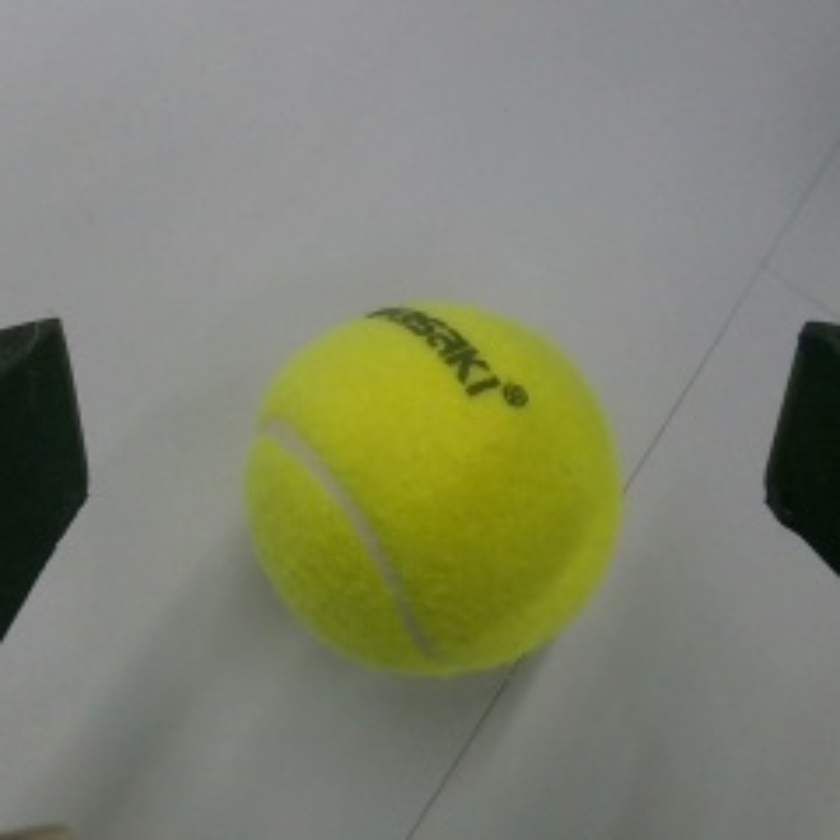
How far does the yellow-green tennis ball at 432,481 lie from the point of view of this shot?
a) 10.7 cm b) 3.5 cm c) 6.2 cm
a) 10.7 cm

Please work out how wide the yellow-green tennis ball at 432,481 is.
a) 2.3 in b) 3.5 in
a) 2.3 in

